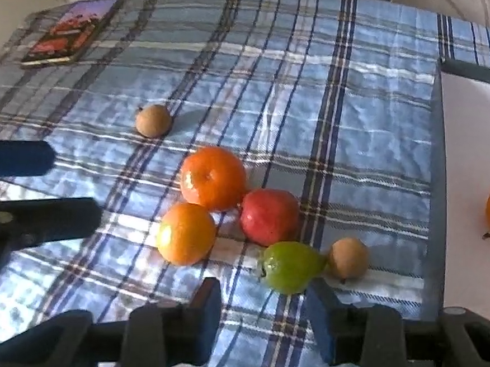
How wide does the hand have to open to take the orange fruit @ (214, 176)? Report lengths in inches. Approx. 1.5 in.
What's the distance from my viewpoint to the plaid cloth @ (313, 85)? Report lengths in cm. Approx. 34.1 cm.
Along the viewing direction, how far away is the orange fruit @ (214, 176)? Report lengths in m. Approx. 0.234 m.
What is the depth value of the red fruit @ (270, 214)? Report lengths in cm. Approx. 21.6 cm.
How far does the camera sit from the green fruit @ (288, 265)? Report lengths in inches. Approx. 8.0 in.
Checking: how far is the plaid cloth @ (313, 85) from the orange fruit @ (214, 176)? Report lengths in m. Approx. 0.150 m.
